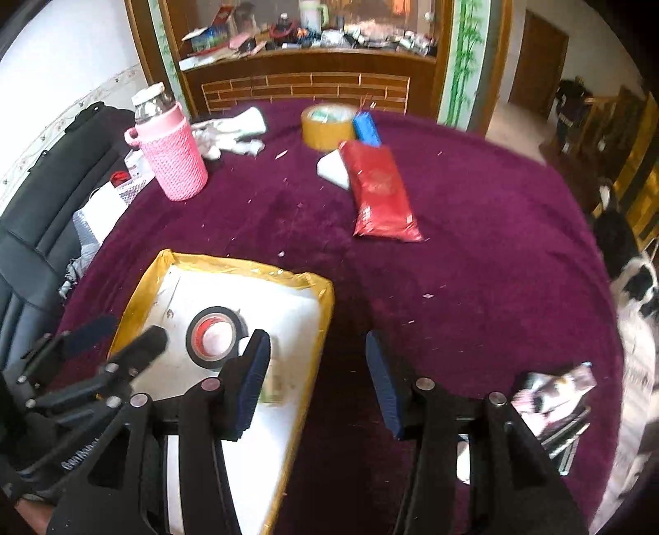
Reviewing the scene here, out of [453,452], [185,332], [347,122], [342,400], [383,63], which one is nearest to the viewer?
[453,452]

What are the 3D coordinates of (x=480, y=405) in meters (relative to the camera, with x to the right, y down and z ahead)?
(0.057, 0.047, 0.065)

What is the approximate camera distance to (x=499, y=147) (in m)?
0.416

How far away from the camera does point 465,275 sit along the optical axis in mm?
258

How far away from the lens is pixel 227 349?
0.689ft

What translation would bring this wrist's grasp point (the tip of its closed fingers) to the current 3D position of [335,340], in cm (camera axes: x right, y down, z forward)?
(1.5, 2.8, 9.9)

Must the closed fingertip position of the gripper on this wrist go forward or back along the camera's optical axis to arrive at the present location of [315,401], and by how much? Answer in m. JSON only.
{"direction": "forward", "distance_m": 0.069}

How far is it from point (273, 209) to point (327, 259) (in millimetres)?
106

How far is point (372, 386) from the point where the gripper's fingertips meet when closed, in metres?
0.109

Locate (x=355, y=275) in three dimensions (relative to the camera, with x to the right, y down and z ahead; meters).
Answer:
(0.039, 0.006, 0.264)

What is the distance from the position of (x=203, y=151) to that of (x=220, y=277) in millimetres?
280

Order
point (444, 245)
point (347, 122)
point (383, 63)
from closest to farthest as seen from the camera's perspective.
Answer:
point (444, 245)
point (347, 122)
point (383, 63)

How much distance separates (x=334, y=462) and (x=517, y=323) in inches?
9.62

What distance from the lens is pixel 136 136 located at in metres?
0.241

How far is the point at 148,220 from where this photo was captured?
0.329m

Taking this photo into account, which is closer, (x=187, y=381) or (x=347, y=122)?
(x=187, y=381)

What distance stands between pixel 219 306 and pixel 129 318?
0.099 m

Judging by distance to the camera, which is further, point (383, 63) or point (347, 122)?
point (383, 63)

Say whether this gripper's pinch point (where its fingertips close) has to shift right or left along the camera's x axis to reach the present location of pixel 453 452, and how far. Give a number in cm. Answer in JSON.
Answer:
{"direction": "right", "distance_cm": 3.3}

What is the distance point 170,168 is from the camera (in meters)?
0.292

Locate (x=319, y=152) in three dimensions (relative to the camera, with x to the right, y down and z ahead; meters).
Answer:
(0.003, -0.196, 0.390)

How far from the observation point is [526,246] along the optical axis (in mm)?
276

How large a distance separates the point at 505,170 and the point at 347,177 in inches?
13.62

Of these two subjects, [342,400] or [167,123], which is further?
[167,123]

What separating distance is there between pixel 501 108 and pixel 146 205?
433.4 cm

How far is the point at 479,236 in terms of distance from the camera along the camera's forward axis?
287 millimetres

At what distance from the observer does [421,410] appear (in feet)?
0.220
